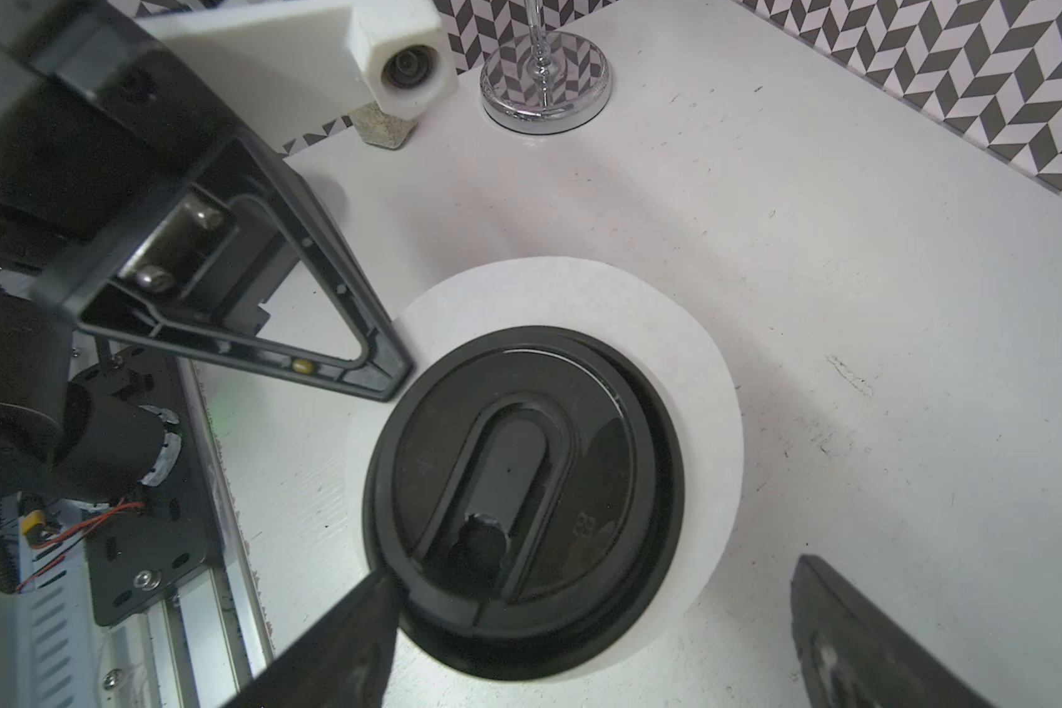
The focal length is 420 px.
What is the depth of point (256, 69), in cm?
13.2
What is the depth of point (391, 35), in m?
0.133
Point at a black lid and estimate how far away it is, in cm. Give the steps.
Location: (522, 506)
Edge pixels: (364, 503), (682, 503)
Apparent size = 682 - 364 = 318 px
Actual size ~ 8.8 cm
Distance = focal length * actual size / apparent size = 420 * 8.8 / 318 = 11.6 cm
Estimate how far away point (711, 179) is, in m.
0.424
